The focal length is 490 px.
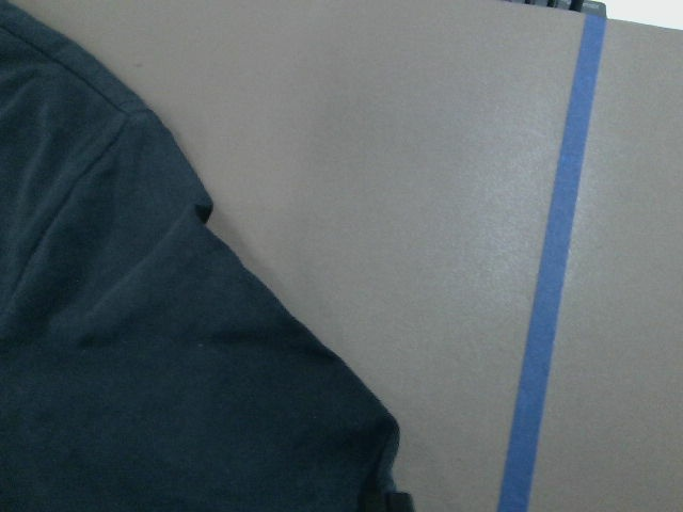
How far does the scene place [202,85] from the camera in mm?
246

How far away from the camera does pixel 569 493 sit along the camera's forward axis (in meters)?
0.171

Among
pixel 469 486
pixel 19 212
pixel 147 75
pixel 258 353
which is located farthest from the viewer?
pixel 147 75

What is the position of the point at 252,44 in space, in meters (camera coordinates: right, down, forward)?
(-0.047, -0.108, 0.254)

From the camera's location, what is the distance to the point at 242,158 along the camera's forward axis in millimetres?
230

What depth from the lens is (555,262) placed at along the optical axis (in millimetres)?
200

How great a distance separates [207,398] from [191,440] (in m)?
0.016

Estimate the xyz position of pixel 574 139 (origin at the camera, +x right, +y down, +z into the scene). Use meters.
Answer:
(0.103, -0.051, 0.219)

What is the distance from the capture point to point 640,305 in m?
0.191

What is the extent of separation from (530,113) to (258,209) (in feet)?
0.431

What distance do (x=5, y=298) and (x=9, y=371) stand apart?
0.031 meters

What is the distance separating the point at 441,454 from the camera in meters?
0.178

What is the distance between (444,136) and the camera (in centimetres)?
22.5

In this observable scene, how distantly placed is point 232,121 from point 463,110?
110 millimetres

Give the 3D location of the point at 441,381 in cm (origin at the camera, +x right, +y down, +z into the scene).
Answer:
(3.7, 4.8, 18.7)

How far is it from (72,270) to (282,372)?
10.1cm

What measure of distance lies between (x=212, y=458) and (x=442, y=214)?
5.21 inches

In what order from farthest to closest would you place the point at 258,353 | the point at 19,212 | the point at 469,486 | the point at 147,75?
the point at 147,75 → the point at 19,212 → the point at 258,353 → the point at 469,486

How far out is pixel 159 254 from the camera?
0.697ft

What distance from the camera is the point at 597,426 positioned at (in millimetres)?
177

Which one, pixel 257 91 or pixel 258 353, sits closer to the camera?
pixel 258 353

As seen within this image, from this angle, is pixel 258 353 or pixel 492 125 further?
pixel 492 125

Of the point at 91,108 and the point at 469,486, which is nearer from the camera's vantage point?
the point at 469,486
